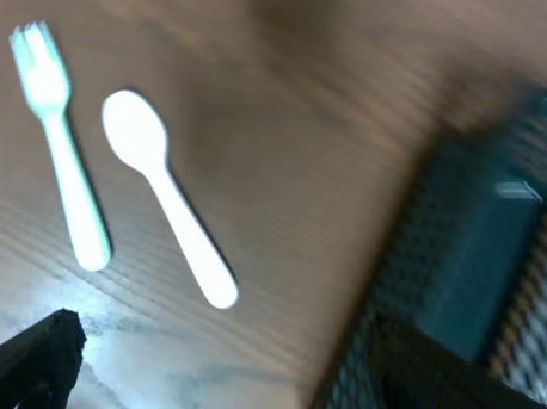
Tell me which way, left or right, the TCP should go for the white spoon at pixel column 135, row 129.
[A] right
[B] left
[B]
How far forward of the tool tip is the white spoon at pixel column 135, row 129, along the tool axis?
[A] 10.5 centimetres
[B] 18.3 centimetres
[B]
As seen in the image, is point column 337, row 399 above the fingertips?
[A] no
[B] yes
[A]
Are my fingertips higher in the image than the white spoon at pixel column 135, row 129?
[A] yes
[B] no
[B]
